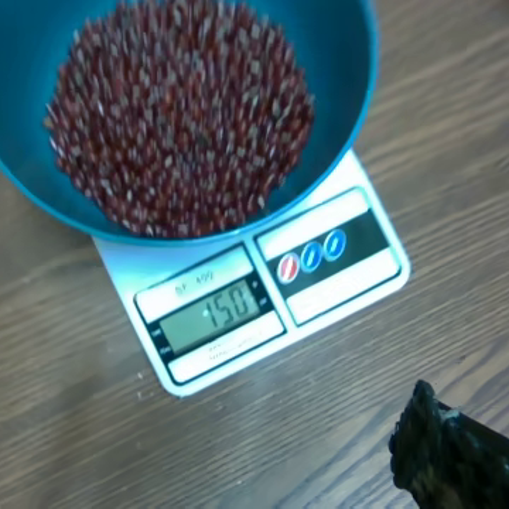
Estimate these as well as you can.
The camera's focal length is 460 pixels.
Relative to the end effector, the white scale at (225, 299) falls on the right.
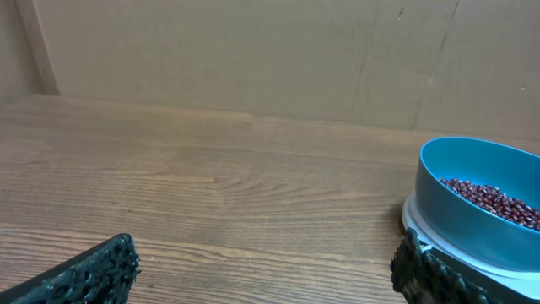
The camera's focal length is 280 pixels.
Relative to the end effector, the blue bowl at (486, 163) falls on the right.
